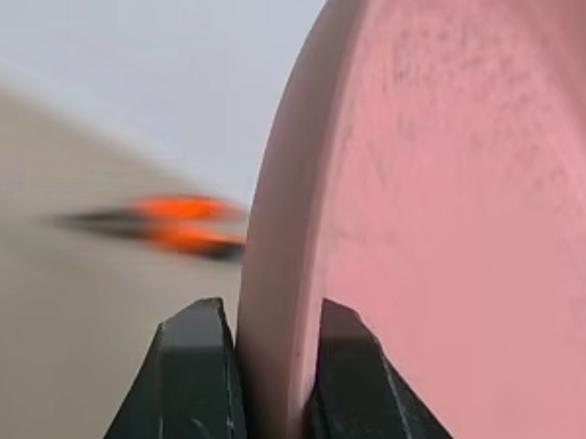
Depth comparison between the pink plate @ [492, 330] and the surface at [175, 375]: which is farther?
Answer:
The pink plate @ [492, 330] is deeper.
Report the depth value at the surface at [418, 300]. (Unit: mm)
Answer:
The depth is 145mm.
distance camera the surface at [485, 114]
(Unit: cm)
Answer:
About 18.0cm from the camera.
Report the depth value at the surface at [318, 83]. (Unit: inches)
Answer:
Maybe 3.5in.
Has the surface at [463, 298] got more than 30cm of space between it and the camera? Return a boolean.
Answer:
False
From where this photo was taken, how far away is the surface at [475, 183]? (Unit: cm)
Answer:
17.3cm from the camera.
